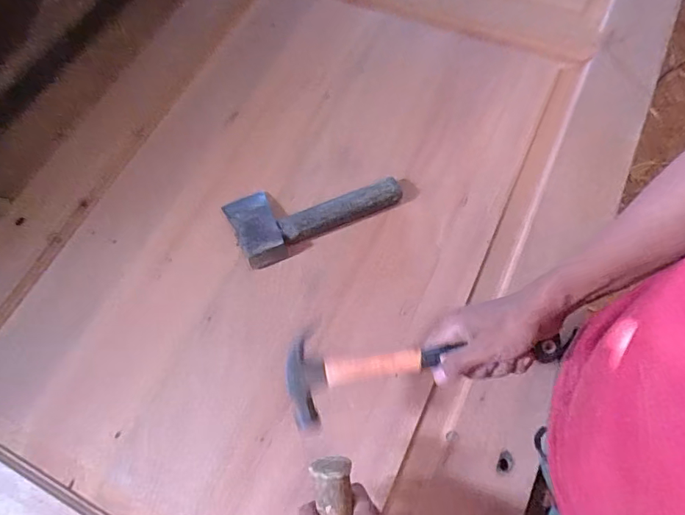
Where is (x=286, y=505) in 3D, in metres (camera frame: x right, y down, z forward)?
(-0.065, 0.288, 0.553)

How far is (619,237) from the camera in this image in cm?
41.6

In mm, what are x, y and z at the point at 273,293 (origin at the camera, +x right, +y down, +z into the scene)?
(-95, 50, 655)

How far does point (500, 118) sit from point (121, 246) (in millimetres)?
628

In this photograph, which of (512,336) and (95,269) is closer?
(512,336)

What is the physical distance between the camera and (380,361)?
1.545 feet

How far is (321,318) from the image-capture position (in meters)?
0.633

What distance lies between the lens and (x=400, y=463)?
1.848 ft

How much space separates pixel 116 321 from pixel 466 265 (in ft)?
1.619

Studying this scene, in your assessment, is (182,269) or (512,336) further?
(182,269)

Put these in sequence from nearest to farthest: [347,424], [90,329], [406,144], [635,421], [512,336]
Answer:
[635,421] → [512,336] → [347,424] → [90,329] → [406,144]

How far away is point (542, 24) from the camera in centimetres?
85.7

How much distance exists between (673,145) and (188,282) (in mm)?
1904

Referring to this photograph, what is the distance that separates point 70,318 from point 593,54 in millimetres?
934

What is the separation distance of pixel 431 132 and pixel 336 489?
0.556 metres

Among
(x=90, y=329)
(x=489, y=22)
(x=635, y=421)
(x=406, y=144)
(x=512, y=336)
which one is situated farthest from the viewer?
(x=489, y=22)

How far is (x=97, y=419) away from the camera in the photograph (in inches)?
23.94

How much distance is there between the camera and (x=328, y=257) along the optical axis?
67.5 centimetres

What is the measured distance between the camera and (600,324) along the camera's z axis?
423 millimetres

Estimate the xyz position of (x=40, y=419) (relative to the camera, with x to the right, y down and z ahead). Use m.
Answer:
(-0.389, 0.209, 0.614)

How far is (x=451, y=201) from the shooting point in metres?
0.713

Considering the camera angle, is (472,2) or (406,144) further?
(472,2)

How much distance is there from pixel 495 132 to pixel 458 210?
0.536ft
